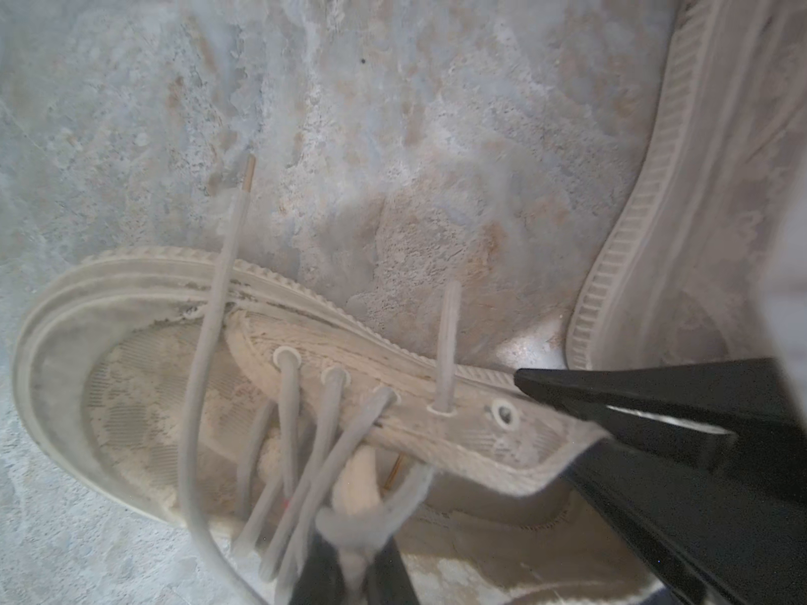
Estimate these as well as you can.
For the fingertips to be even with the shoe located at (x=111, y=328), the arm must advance 4.8 cm.
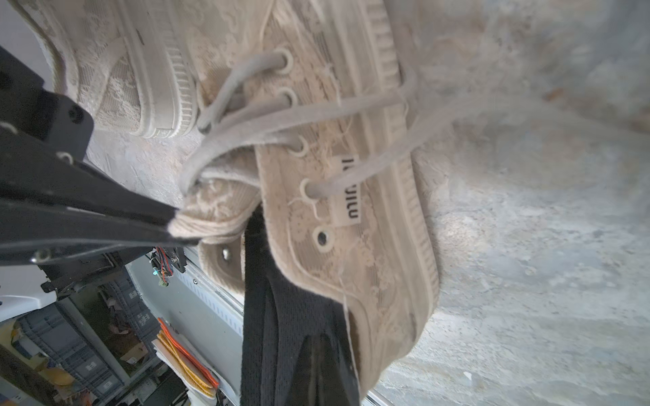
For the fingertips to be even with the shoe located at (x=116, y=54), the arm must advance 12.1 cm.
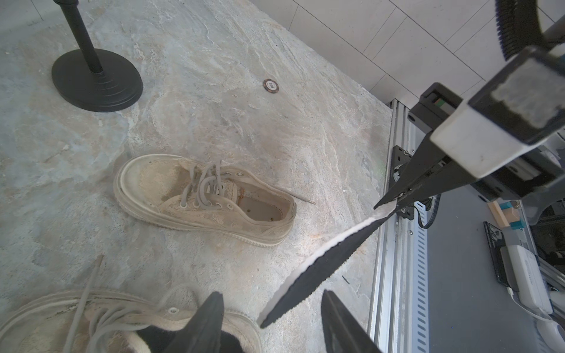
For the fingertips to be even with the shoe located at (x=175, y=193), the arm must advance 16.9 cm.
